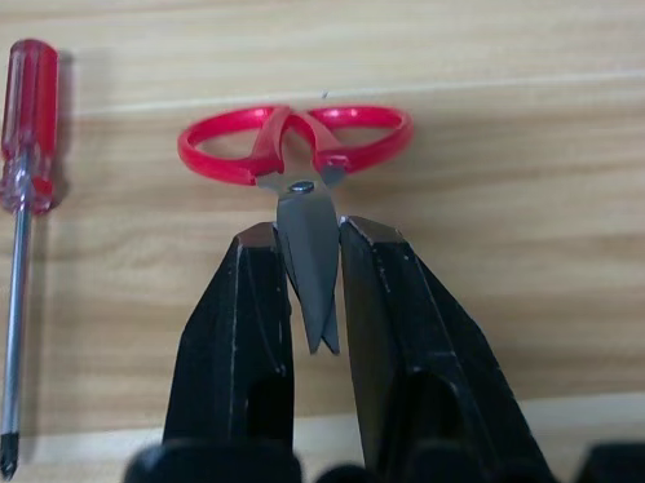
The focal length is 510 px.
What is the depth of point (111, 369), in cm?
18.0
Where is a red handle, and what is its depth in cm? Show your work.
Pixel: (273, 119)
Endpoints: (180, 154), (411, 126)
Size in pixels = sqrt((411 - 180)**2 + (154 - 126)**2) = 233 px
Physical size ~ 9.1 cm
Depth = focal length * physical size / size in pixels = 510 * 9.1 / 233 = 19.9 cm
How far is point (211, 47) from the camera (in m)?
0.257
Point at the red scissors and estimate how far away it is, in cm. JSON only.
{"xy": [308, 217], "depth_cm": 10.3}
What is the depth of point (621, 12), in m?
0.250
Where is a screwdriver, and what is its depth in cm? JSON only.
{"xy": [29, 125], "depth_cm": 21.6}
